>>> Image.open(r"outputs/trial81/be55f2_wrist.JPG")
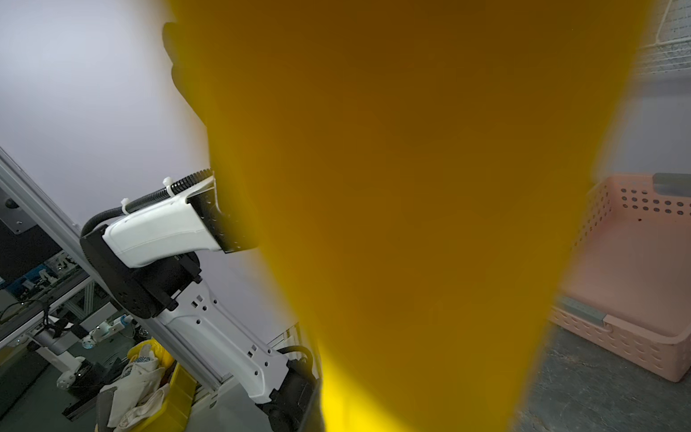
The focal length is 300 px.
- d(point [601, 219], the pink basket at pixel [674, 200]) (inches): 3.8
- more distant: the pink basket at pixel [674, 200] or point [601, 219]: point [601, 219]
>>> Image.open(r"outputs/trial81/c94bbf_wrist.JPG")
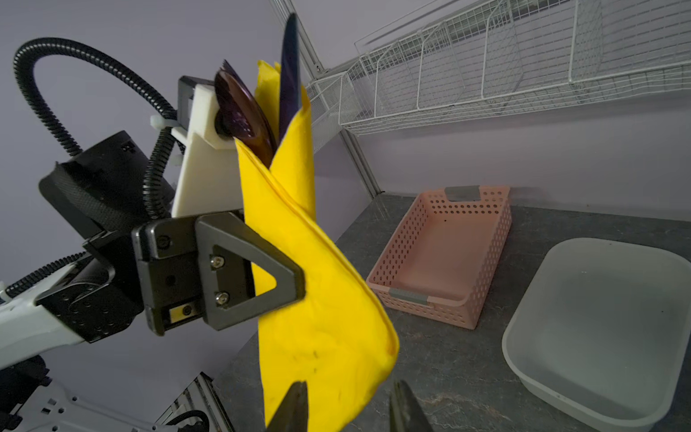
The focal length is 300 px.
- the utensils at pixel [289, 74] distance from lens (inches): 5.7
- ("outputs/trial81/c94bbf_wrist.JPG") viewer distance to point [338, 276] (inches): 5.4
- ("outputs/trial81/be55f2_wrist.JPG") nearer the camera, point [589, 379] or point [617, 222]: point [589, 379]
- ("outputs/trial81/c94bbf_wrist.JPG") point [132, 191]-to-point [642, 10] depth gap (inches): 7.1
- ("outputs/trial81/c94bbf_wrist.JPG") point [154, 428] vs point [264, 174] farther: point [154, 428]
